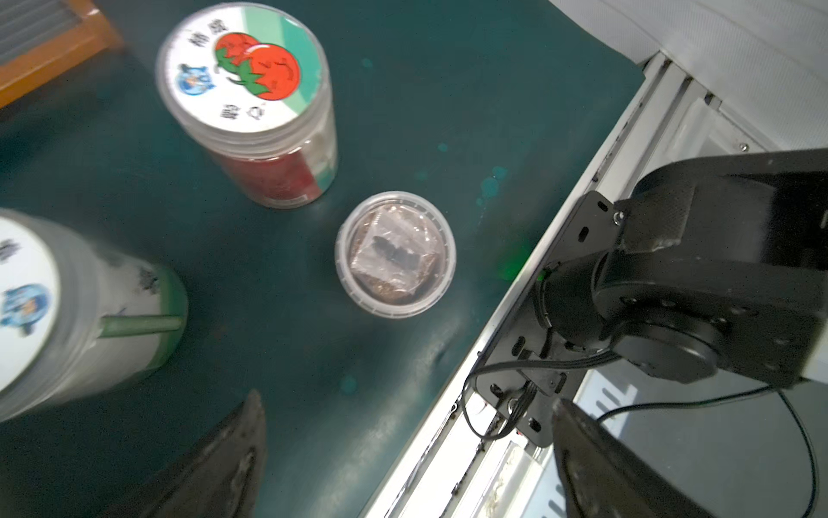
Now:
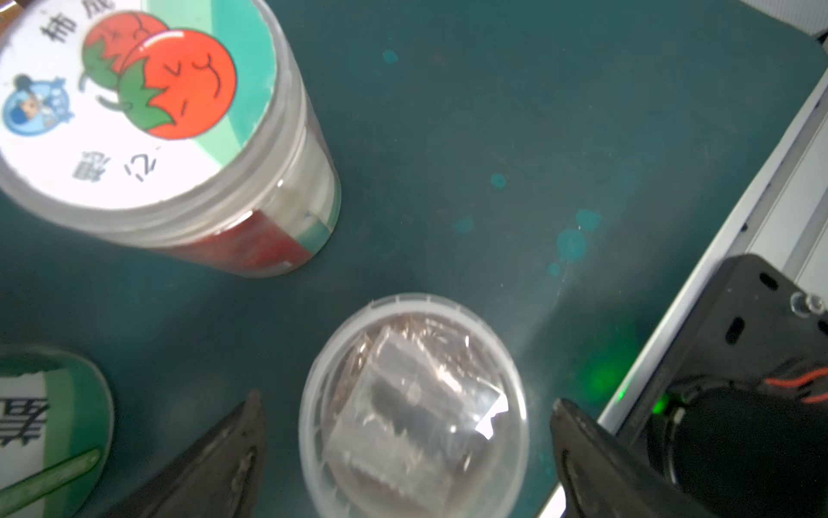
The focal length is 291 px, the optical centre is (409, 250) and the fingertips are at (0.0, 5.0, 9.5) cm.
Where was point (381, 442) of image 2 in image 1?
[380, 264]
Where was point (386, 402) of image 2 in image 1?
[382, 246]
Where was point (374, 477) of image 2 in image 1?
[378, 278]
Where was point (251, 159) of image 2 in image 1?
[310, 113]
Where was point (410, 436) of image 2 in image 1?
[395, 261]
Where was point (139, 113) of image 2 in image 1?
[251, 86]
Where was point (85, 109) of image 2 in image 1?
[221, 83]
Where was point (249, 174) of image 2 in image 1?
[307, 121]
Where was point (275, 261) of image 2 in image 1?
[299, 192]
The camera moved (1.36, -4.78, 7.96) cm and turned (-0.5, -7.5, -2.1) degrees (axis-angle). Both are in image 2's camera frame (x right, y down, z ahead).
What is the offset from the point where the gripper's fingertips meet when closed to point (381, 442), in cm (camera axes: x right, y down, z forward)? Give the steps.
In image 1: (380, 264)
Lens distortion: small
Corrected for the turn = (380, 264) rotated by (0.5, 7.5, 2.1) degrees = (418, 261)
Parallax in y = 261 − 442 = -181 px
Pixels from centre = 261 − 250 = 11 px
Depth = (focal length × move down − pixels from centre × move ahead) / parallax = (291 × (-4.78) − 11 × 7.96) / (-181) = (-1390.98 − 87.56) / (-181) = -1478.54 / (-181) = 8.2 cm
Right of the camera ≈ -0.8 cm
Down from the camera ≈ 5.1 cm
From the fingertips = (right, down, depth) − fingertips = (-0.8, 5.1, 8.2) − (0.0, 5.0, 9.5) = (-0.8, 0.1, -1.3) cm
Between the fingers? yes
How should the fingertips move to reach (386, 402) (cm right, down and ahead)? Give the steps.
In image 1: (382, 246)
Lens distortion: small
Corrected for the turn = (382, 246) rotated by (0.5, 7.5, 2.1) degrees = (420, 243)
Parallax in y = 243 − 402 = -159 px
Pixels from centre = 243 − 250 = -7 px
Depth = (focal length × move down − pixels from centre × move ahead) / parallax = (291 × (-4.78) − (-7) × 7.96) / (-159) = (-1390.98 − (-55.72)) / (-159) = -1335.26 / (-159) = 8.4 cm
Right of the camera ≈ -0.7 cm
Down from the camera ≈ 4.1 cm
From the fingertips = (right, down, depth) − fingertips = (-0.7, 4.1, 8.4) − (0.0, 5.0, 9.5) = (-0.7, -0.9, -1.1) cm
Between the fingers? maybe
